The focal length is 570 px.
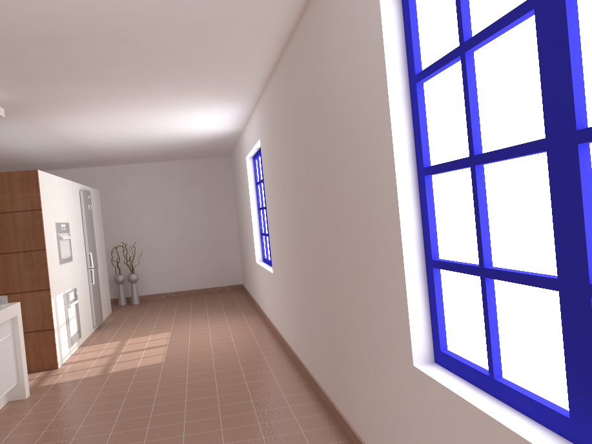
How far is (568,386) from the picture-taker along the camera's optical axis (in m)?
1.37

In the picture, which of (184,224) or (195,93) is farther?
(184,224)

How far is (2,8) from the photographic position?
9.49 ft

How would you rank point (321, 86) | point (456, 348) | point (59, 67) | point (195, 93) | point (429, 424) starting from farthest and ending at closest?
point (195, 93), point (59, 67), point (321, 86), point (456, 348), point (429, 424)

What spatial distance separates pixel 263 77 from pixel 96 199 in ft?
16.5

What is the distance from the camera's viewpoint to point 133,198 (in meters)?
10.4

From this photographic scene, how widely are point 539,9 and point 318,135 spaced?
79.9 inches

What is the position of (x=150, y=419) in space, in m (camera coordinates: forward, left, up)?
(3.94, 1.00, -1.36)

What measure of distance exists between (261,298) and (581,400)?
6381mm

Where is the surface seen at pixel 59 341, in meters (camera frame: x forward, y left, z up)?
(5.83, 2.42, -1.23)

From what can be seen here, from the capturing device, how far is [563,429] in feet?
4.60

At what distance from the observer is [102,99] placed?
5084mm

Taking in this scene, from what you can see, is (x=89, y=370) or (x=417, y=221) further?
(x=89, y=370)

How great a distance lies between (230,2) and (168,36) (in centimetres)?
64

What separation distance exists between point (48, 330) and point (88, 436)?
227 cm

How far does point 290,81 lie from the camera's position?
4.04m

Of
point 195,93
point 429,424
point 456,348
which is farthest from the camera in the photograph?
point 195,93

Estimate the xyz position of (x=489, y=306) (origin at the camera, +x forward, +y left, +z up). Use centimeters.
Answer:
(172, -58, -25)

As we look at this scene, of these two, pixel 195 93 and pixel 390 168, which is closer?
pixel 390 168

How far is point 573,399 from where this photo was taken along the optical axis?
135 centimetres

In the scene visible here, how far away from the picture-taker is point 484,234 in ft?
5.64

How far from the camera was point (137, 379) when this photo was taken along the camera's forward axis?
5023 mm

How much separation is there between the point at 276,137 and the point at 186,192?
5.95 metres
